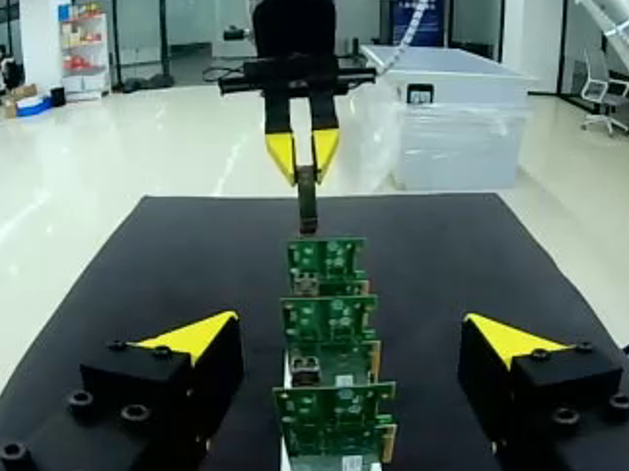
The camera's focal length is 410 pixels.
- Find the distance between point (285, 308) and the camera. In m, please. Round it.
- 0.28 m
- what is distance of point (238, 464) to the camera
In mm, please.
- 312 mm
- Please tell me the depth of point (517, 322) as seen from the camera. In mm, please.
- 444 mm
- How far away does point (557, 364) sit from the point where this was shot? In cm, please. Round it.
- 7 cm
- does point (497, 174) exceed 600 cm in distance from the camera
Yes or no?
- no
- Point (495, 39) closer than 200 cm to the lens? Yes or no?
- no
